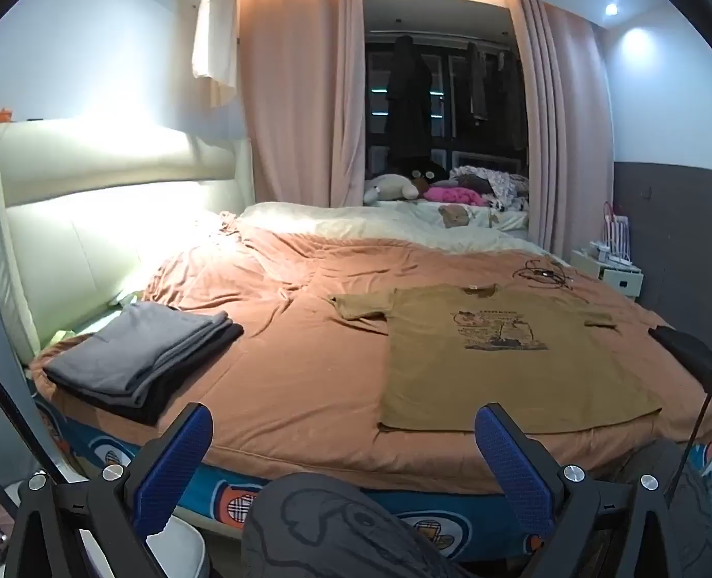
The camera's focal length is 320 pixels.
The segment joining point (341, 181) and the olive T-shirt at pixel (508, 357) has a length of 156 centimeters.
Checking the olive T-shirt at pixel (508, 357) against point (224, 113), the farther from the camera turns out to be point (224, 113).
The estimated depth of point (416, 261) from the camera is 124 centimeters.
